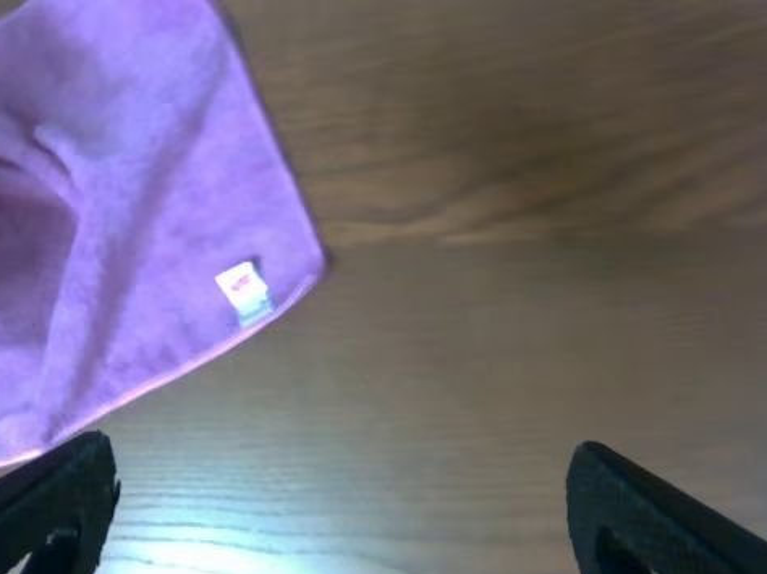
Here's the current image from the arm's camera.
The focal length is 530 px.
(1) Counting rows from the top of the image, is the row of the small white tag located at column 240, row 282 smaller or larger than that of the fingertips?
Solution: smaller
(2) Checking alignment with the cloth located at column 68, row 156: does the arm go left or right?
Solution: left
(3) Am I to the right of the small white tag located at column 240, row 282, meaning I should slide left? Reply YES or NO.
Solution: YES
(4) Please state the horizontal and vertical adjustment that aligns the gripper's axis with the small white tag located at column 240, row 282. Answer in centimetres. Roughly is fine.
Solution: left by 6, then down by 5
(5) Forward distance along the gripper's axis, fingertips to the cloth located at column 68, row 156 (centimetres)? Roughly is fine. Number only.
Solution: 25
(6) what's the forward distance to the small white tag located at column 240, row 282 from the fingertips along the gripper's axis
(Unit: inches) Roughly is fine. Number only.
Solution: 8
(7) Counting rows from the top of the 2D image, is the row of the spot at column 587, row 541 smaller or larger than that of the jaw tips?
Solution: larger
